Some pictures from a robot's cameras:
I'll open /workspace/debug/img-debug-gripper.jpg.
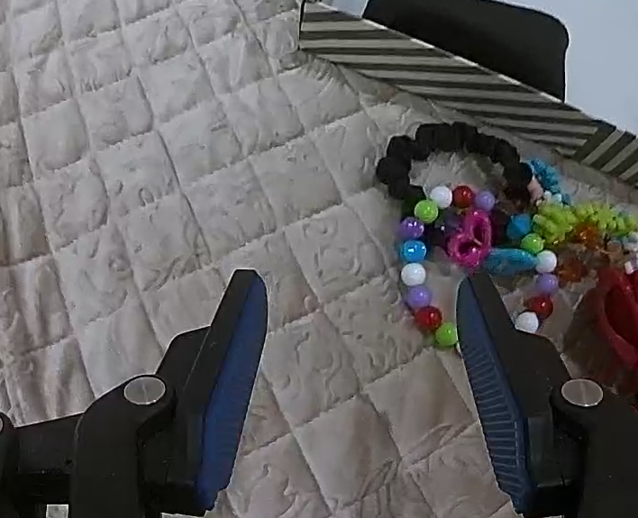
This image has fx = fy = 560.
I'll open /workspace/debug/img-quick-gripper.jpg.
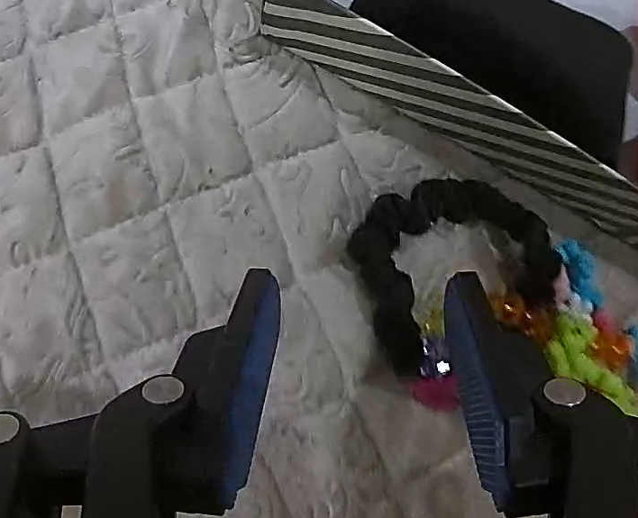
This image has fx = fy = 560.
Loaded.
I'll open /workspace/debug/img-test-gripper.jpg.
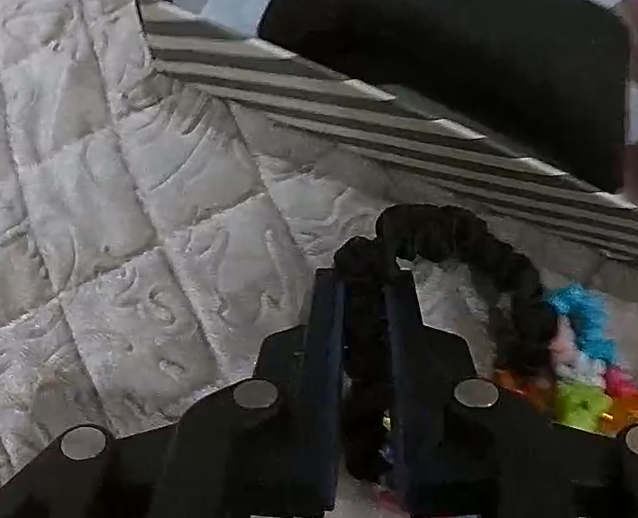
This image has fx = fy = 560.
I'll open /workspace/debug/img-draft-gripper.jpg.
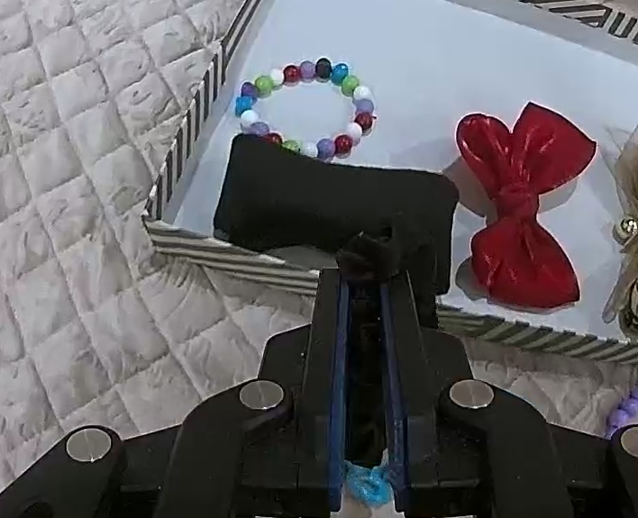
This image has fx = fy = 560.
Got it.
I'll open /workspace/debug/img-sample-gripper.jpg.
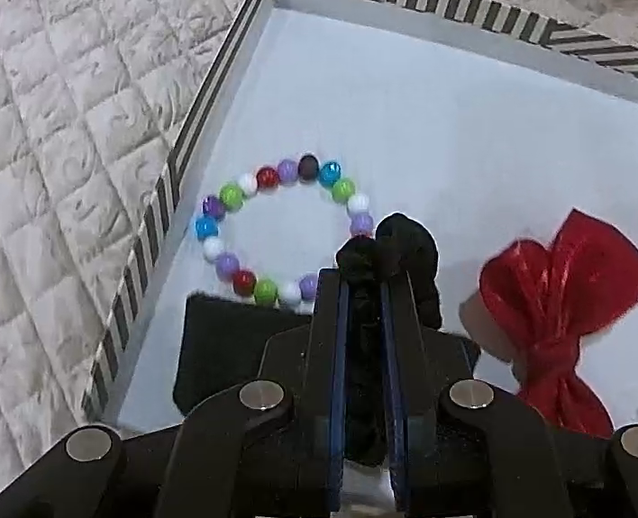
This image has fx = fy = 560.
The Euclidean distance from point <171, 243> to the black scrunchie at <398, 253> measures 117 mm.
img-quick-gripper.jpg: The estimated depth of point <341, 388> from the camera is 160 mm.
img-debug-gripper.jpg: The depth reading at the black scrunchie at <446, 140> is 236 mm.
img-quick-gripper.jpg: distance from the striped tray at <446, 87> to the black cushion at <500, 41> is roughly 27 mm
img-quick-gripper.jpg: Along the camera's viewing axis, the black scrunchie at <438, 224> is 176 mm out.
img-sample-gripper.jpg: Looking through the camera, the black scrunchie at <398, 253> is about 133 mm away.
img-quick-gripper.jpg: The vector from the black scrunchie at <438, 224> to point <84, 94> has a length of 122 mm.
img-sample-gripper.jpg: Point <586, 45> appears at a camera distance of 245 mm.
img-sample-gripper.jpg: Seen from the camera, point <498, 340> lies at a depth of 221 mm.
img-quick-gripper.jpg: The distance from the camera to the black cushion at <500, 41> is 158 mm.
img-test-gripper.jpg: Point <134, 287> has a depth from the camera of 133 mm.
